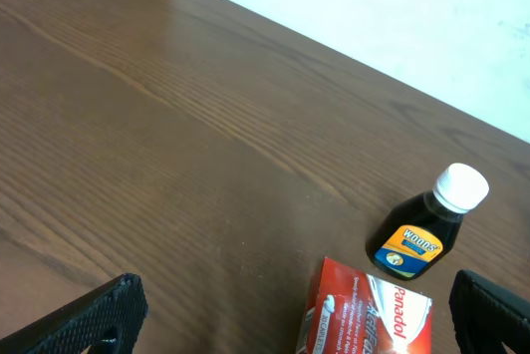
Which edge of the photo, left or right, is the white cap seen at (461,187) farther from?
Left
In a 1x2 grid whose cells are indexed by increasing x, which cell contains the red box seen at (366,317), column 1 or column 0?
Column 1
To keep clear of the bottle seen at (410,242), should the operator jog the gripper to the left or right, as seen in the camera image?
Left
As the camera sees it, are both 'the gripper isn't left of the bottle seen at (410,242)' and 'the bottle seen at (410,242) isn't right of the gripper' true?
No
